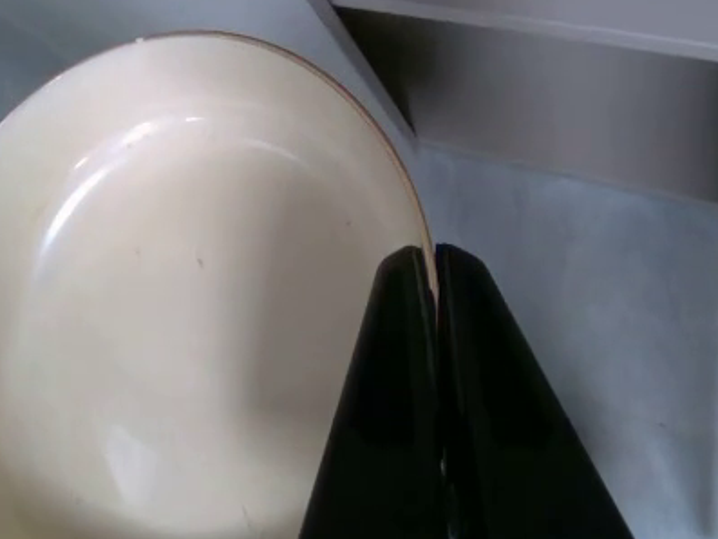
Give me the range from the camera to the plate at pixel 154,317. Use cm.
17.9
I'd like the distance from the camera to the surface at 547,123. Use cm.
66.5
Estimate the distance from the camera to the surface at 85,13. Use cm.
55.6
